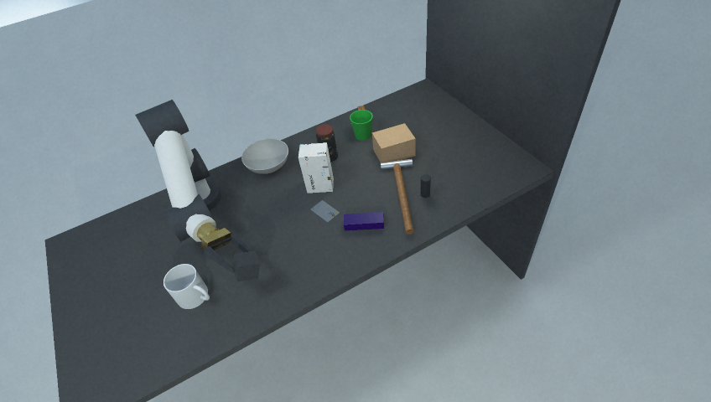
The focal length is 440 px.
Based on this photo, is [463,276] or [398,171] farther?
[463,276]

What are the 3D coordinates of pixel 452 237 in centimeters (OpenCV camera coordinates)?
(46.9, 17.7, 213.2)

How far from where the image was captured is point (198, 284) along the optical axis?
1216 millimetres

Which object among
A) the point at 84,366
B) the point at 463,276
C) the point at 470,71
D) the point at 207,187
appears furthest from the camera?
the point at 463,276

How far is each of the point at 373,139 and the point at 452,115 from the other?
0.365 m

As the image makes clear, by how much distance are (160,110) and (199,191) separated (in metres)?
0.314

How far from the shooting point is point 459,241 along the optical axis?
2111 mm

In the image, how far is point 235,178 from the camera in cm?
159.1

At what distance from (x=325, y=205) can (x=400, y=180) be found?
0.862ft

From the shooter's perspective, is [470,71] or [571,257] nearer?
[470,71]

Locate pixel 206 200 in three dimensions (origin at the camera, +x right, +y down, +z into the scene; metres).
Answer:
(-0.500, -0.001, 1.480)

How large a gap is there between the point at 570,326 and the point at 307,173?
1.236 m

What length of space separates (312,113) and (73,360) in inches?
81.37

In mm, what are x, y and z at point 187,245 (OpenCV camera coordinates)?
(-535, 143, 1401)

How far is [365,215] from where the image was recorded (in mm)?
1375

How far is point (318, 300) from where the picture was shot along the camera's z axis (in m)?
1.224

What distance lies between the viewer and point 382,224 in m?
1.355

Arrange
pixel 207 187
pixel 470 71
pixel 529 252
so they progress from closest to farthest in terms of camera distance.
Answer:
pixel 207 187 → pixel 470 71 → pixel 529 252

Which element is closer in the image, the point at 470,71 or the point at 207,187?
the point at 207,187

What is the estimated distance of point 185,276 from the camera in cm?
127.4

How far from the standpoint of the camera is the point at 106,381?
112.4 centimetres

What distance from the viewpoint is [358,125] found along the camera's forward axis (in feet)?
5.248

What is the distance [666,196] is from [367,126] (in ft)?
5.298
